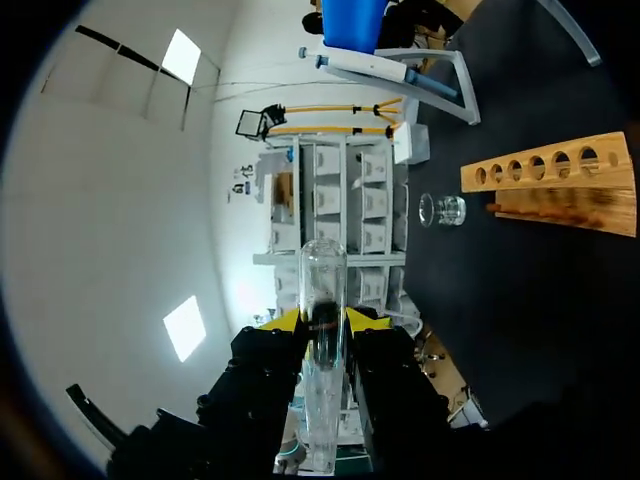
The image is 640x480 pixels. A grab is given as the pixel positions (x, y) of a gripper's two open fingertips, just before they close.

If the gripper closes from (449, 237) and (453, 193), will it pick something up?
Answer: No

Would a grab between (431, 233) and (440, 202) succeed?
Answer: No

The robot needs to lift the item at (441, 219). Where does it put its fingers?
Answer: [[439, 189], [439, 231]]

